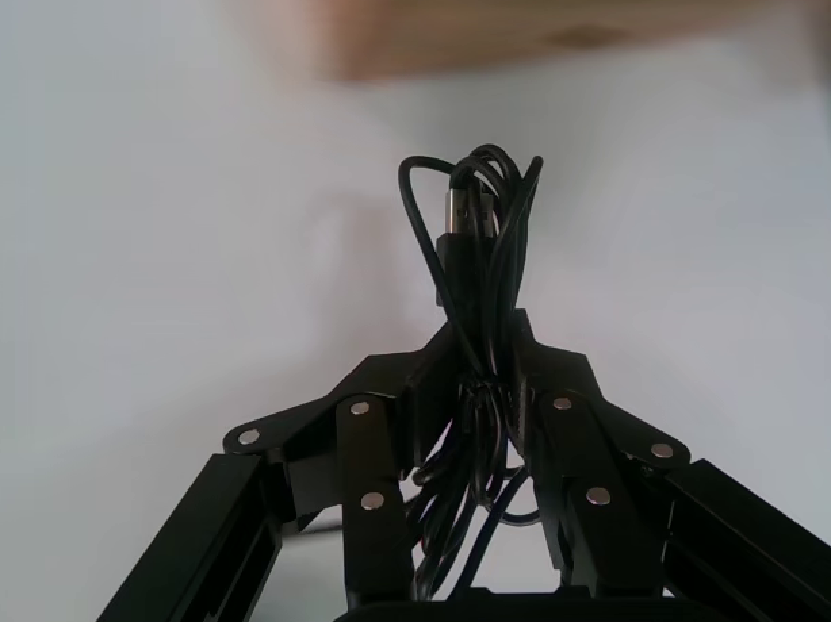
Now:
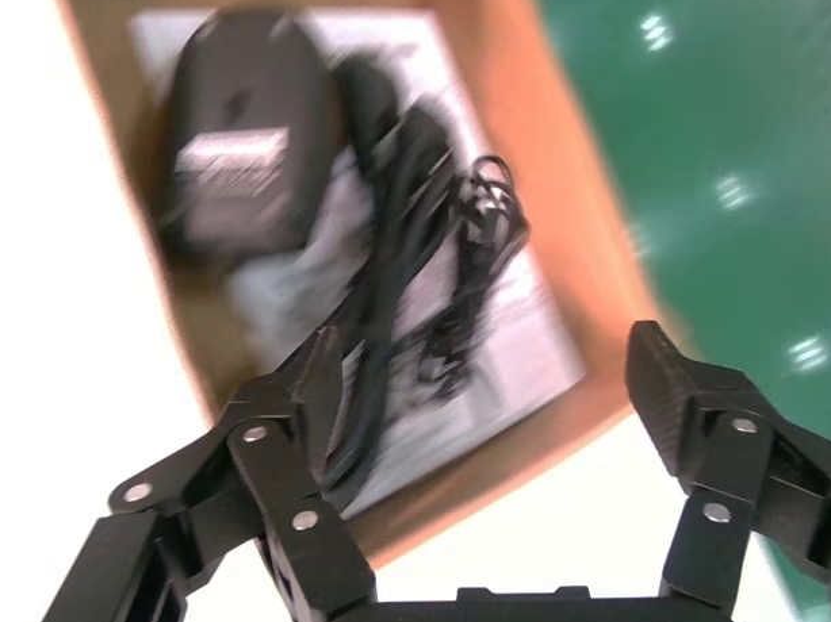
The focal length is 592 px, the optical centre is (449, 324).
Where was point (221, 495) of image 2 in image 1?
on the gripper
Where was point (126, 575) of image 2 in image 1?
on the gripper
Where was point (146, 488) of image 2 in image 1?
on the gripper
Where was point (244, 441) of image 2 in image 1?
on the gripper
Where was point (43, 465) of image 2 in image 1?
out of view
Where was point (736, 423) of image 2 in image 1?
on the gripper
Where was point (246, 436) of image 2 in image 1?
on the gripper
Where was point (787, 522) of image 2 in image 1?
on the gripper
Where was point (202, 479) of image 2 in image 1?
on the gripper
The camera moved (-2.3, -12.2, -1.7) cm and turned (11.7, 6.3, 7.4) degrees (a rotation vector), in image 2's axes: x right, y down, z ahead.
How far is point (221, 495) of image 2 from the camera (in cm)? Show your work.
In image 1: it moves with the camera, so can't triangulate
Estimated depth ≈ 10.0 cm
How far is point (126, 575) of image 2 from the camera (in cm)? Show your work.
In image 1: it moves with the camera, so can't triangulate
Estimated depth ≈ 7.7 cm
